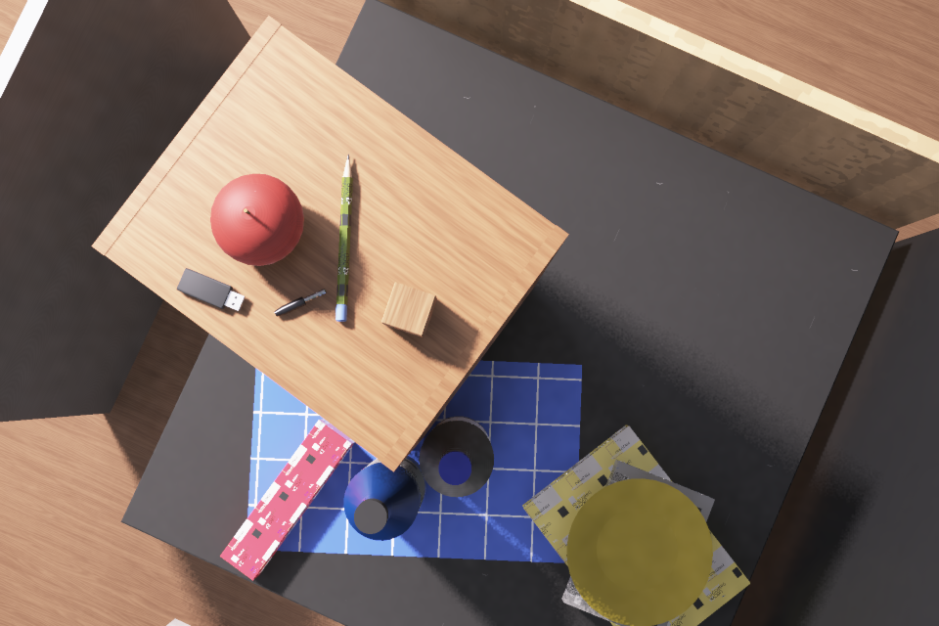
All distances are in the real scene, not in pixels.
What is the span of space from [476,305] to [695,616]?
0.60 meters

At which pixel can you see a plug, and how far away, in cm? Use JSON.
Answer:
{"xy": [297, 303], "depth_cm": 79.2}

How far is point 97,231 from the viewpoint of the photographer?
155.2cm

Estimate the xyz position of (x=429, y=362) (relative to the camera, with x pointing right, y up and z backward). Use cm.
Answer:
(-3.0, -3.8, -79.6)

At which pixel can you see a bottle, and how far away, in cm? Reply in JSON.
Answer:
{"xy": [456, 457], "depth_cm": 94.7}

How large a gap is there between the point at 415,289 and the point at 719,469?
61.8 centimetres

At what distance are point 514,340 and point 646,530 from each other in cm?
26.8

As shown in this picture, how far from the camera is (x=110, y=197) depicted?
5.060 ft

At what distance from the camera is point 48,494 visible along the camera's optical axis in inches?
77.36

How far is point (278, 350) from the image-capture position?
2.614 feet

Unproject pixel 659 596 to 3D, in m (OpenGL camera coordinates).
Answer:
(0.214, -0.319, -1.179)

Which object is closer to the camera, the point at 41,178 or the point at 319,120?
the point at 319,120

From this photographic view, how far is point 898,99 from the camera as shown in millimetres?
2015

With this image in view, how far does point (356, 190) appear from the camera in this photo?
2.641 feet

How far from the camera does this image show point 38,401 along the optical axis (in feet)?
5.31

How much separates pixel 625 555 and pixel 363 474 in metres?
0.33

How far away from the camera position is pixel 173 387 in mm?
1978

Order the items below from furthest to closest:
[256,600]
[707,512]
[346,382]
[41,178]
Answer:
[256,600] > [41,178] > [707,512] > [346,382]

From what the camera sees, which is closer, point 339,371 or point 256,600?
point 339,371
